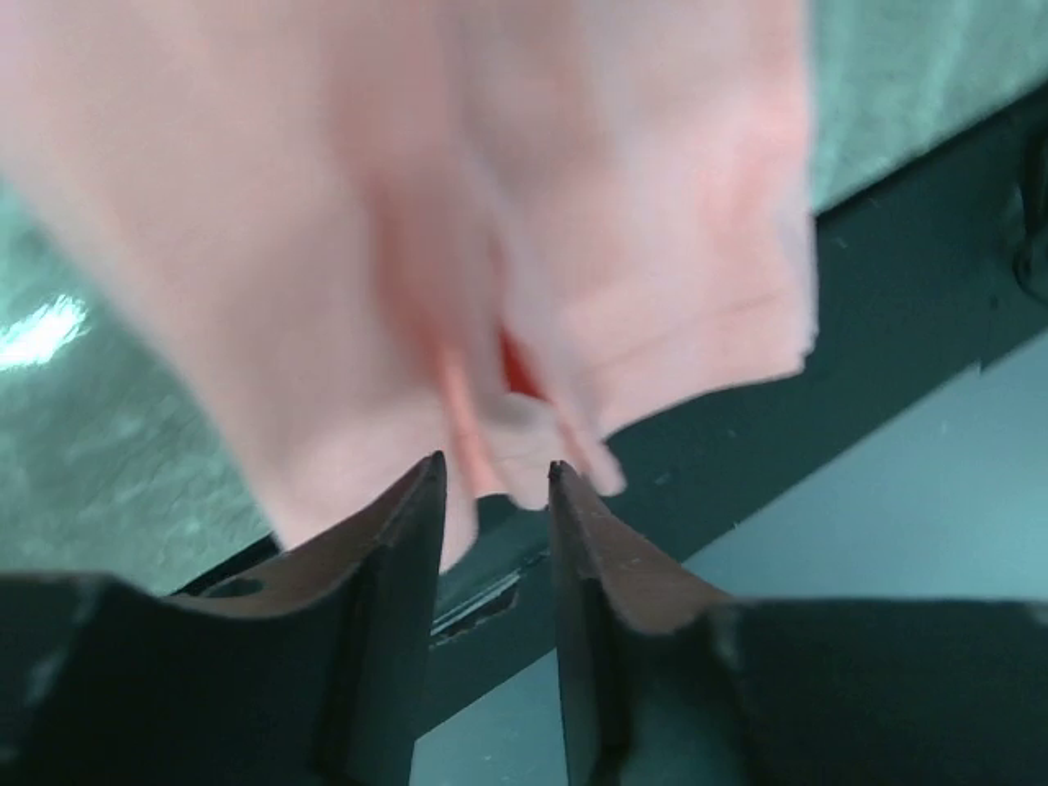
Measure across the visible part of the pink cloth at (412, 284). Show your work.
Real size ≈ 22.1 cm
Edge pixels: (97, 284), (816, 284)
Size in the image = 816 − 97 = 719 px
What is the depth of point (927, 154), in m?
0.238
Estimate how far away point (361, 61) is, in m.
0.151
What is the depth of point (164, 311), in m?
0.159
